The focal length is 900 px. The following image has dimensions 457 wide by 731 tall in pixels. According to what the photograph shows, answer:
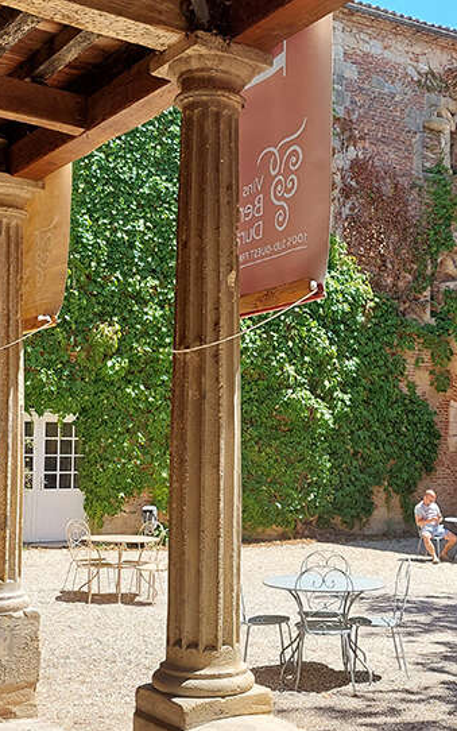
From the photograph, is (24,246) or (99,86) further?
(24,246)

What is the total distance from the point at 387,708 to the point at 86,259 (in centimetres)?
951

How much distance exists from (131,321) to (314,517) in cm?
453

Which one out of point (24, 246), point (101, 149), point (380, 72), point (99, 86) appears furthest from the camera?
point (380, 72)

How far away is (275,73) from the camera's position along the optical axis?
3.44m

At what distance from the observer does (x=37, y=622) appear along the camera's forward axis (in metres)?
4.71

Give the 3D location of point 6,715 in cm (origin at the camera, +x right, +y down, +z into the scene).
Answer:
(-115, 181, 461)

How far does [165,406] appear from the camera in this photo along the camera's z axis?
45.9ft

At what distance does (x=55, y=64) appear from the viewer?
4.03m

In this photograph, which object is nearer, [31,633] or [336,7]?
[336,7]

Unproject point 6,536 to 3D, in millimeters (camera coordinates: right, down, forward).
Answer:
(-1171, 898, 4726)

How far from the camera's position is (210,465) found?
309 centimetres

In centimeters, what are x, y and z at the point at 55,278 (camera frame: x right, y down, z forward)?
(-92, -46, 484)

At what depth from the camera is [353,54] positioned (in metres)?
16.3

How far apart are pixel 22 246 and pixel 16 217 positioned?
0.16 metres

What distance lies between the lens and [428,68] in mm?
17242

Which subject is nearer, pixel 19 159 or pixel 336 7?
pixel 336 7

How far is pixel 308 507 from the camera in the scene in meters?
15.0

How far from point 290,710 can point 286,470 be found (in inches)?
373

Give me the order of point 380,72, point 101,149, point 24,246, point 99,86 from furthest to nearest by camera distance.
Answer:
point 380,72
point 101,149
point 24,246
point 99,86

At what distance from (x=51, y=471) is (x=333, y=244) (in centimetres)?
616

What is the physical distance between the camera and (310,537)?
49.0 feet

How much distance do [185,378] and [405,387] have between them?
13.5 m
